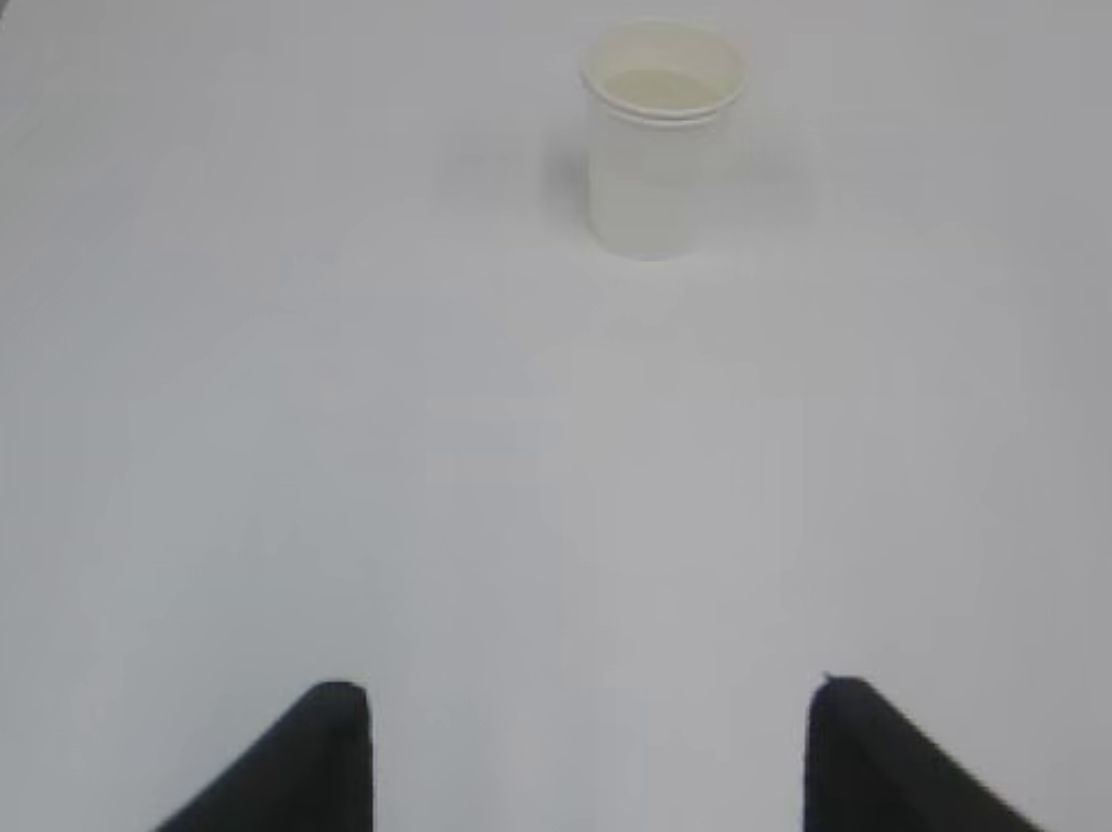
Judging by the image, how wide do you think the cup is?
From the image, the width of the cup is estimated at 5.7 cm.
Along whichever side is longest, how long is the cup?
The length of the cup is about 10.4 cm.
